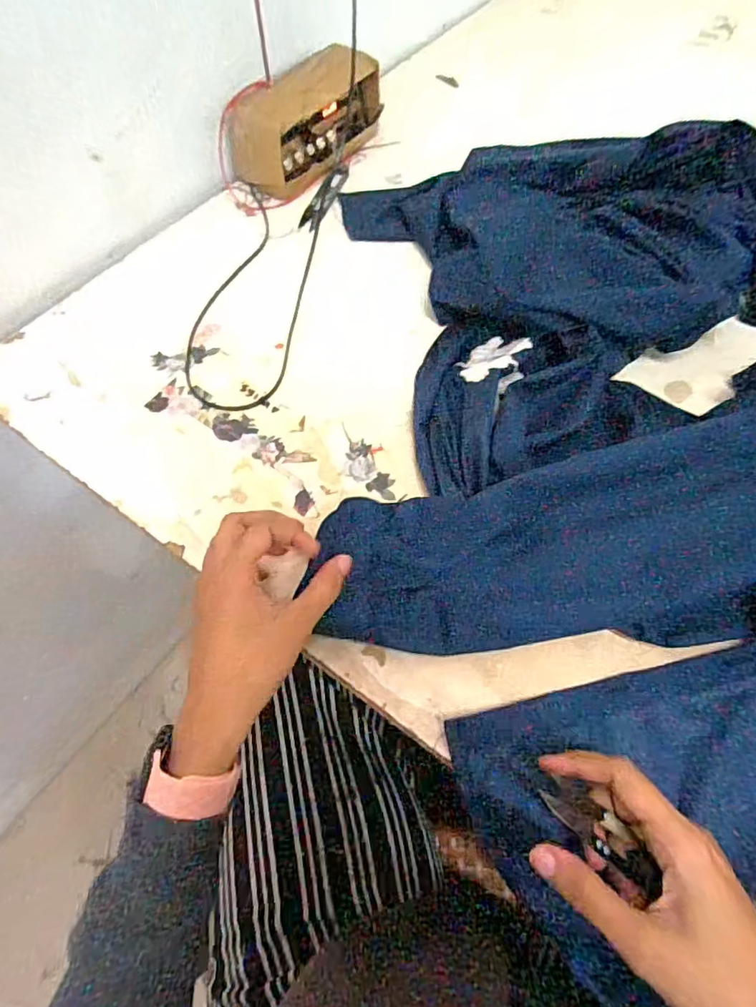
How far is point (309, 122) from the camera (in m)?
0.590
